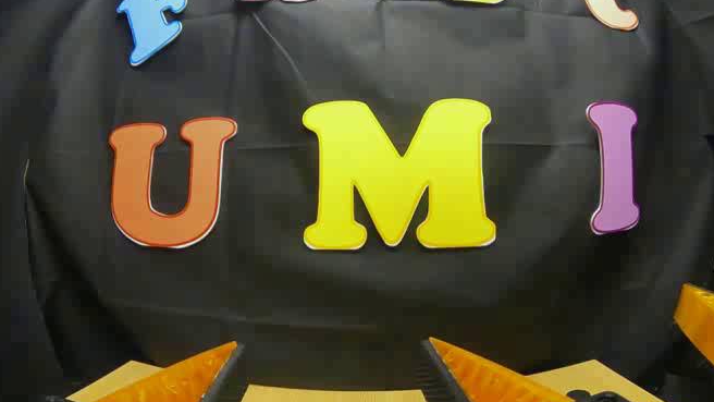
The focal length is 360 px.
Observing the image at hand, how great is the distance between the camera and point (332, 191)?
58.1 centimetres

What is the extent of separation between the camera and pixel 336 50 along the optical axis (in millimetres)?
603

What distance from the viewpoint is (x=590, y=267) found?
0.568 m

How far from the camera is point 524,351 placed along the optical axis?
0.574 metres

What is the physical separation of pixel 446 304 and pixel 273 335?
12.48 inches

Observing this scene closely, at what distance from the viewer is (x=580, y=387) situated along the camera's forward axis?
18.74 inches

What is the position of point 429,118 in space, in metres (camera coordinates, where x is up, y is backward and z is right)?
(0.166, -0.587, 0.129)

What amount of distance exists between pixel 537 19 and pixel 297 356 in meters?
0.944

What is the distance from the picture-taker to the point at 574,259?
0.569 metres

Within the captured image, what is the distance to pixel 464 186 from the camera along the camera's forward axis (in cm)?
58.1

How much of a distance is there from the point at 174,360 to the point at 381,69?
0.780 m

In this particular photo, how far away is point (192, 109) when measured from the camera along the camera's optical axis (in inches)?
23.93

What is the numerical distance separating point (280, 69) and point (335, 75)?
4.33 inches

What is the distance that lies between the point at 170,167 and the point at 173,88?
0.633ft

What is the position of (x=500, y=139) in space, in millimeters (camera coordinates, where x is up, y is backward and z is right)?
(126, -587, 264)

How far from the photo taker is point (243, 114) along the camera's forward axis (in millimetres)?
600

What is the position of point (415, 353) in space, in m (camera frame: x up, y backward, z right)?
(-0.318, -0.573, 0.110)

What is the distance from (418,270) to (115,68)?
2.769 ft
